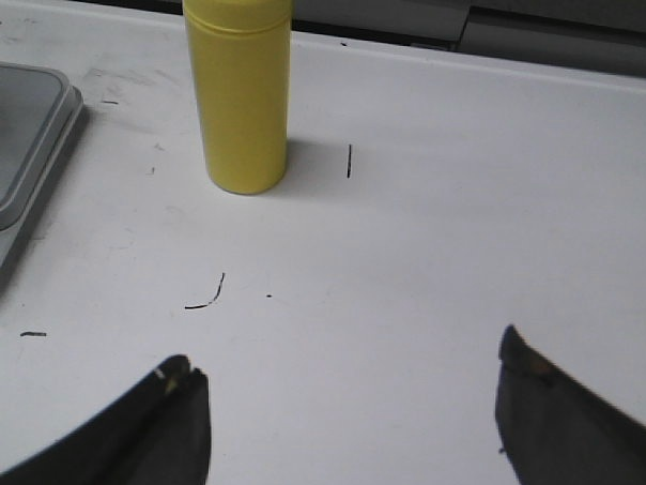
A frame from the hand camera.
Say the move that gets the fingers lined up with the bottle located at (x=239, y=38). (Unit: centimetres) No need to be exact. Number only. Positive means left and down.
6, -7
how far forward along the approach axis is the bottle located at (x=239, y=38) relative to the finger tips
(Unit: centimetres) No need to be exact. Number only.
22
